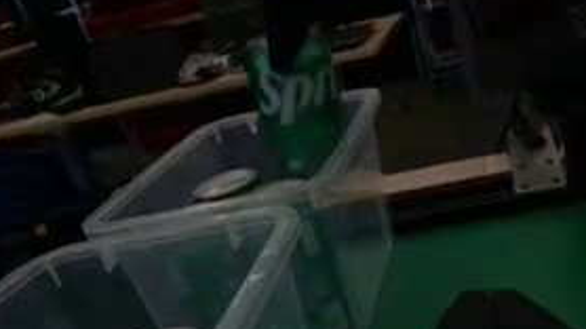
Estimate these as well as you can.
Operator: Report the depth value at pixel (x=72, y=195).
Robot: 9.3 feet
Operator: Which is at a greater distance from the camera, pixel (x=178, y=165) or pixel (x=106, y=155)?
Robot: Pixel (x=106, y=155)
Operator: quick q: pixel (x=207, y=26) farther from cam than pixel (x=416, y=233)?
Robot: Yes
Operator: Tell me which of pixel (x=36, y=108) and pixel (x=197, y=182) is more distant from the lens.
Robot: Pixel (x=36, y=108)
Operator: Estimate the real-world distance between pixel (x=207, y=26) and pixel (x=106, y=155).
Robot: 2.5 feet
